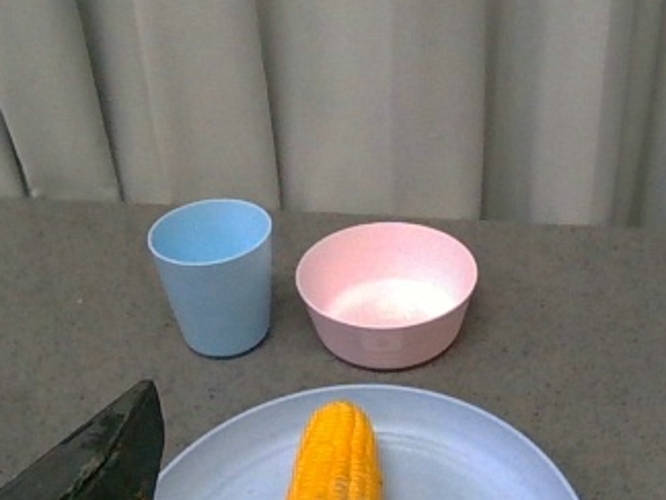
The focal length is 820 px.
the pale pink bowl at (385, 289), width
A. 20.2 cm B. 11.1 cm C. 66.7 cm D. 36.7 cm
B

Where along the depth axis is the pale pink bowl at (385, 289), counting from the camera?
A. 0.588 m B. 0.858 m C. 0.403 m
A

